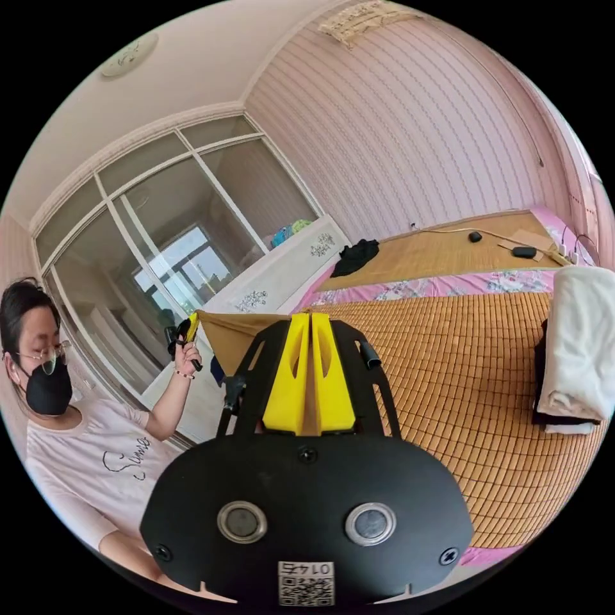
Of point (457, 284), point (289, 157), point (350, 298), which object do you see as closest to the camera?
point (457, 284)

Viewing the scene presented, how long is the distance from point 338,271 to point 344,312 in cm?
67.2

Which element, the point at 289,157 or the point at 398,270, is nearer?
the point at 398,270

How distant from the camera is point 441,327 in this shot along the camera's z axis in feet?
1.770

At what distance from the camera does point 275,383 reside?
2.81 inches

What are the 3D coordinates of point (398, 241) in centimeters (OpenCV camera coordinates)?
(78.2, -63.6, 137.1)

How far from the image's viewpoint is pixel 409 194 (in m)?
1.153

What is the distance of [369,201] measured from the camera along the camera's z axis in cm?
143.0

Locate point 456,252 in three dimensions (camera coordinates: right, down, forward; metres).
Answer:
(0.845, -0.356, 0.782)

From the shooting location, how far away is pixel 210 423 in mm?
1387

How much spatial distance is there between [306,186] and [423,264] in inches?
58.64

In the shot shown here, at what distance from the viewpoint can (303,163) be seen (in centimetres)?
145.8

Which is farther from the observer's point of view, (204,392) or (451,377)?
(204,392)

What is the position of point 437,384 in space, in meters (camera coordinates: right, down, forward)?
(0.362, 0.195, 0.406)

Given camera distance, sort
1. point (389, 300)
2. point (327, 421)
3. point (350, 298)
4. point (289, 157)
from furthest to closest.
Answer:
point (289, 157) → point (350, 298) → point (389, 300) → point (327, 421)

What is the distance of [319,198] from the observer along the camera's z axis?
1701 millimetres

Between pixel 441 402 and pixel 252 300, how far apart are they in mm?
1315

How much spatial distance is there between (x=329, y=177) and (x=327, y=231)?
570mm

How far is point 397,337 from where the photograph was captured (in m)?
0.640

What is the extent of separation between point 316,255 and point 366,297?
35.24 inches

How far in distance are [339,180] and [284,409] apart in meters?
1.917

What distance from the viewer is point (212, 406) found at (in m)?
1.403
